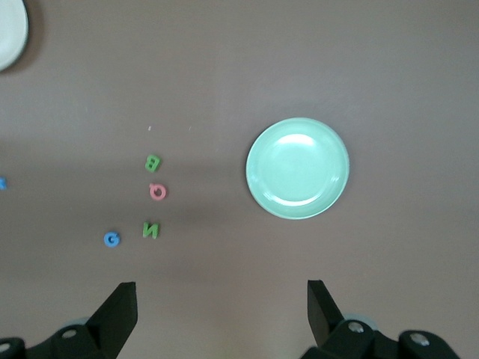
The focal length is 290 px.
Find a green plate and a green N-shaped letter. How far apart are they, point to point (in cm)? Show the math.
Green plate: at (298, 160), depth: about 58.3 cm
Green N-shaped letter: at (150, 229), depth: about 61.4 cm
Gap across the image: about 33.9 cm
Depth gap = 61.4 - 58.3 = 3.1 cm
Total distance = sqrt(gap across the image^2 + depth gap^2) = sqrt(33.9^2 + 3.1^2) = 34.0 cm
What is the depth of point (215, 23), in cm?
55.0
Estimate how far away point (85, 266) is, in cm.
63.9
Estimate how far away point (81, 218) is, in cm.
62.2
